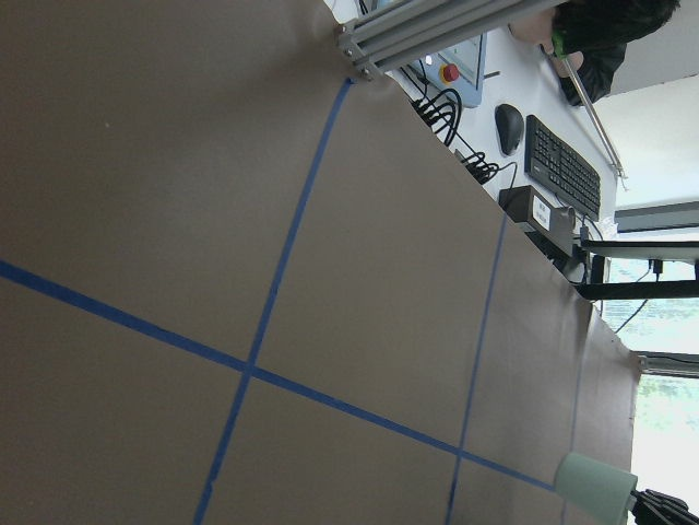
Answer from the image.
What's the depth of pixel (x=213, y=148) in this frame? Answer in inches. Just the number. 18.4
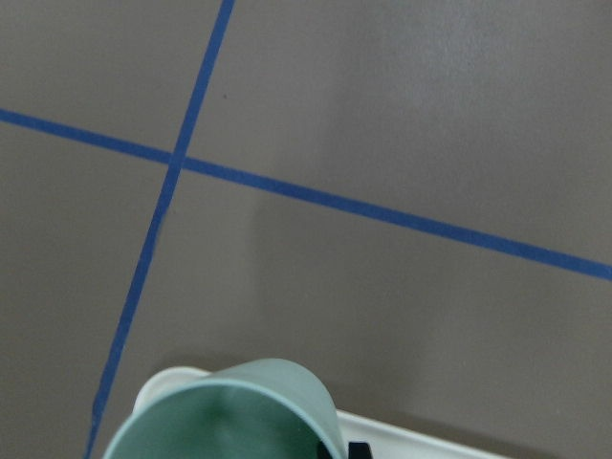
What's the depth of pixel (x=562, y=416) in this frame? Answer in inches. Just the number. 11.4
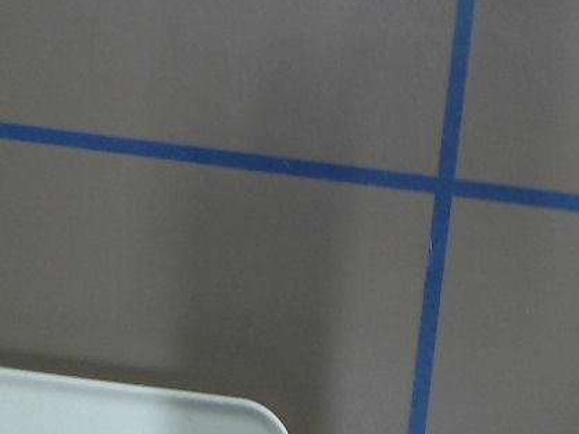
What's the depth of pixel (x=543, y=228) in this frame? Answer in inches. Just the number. 14.3
